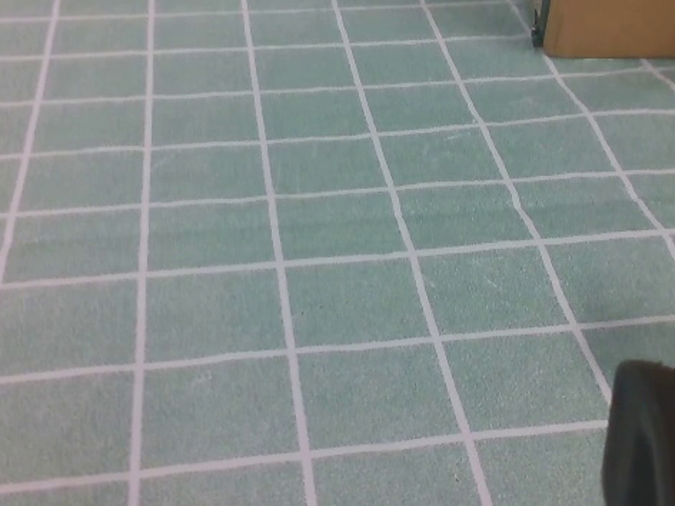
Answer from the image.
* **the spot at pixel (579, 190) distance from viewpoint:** 0.353 m.
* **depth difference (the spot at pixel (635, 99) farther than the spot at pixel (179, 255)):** 0.084 m.
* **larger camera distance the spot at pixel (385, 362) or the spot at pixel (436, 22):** The spot at pixel (436, 22).
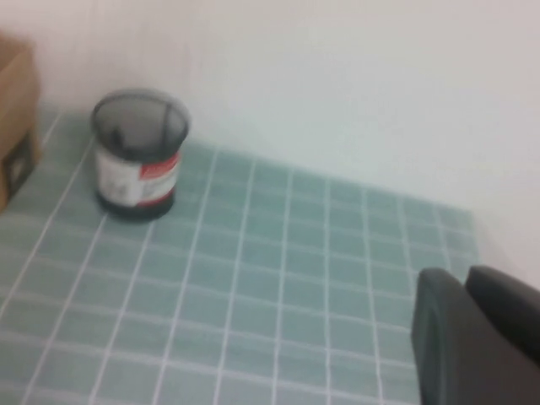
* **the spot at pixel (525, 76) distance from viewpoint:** 0.559 m.
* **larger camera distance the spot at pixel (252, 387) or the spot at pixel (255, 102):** The spot at pixel (255, 102).
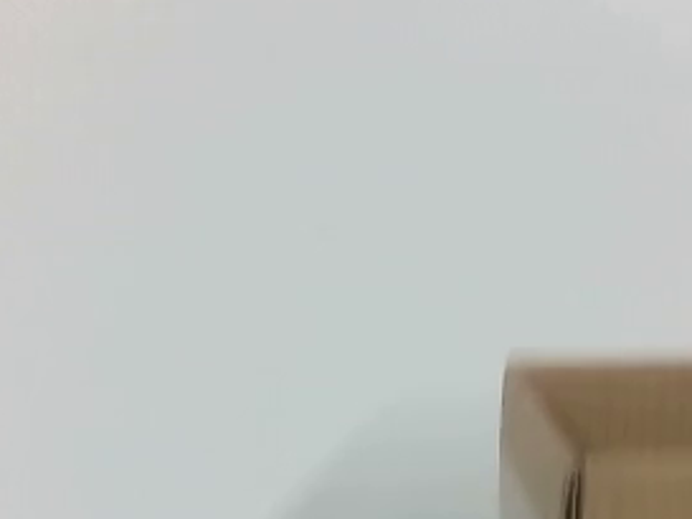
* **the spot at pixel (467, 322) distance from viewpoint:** 0.607 m.
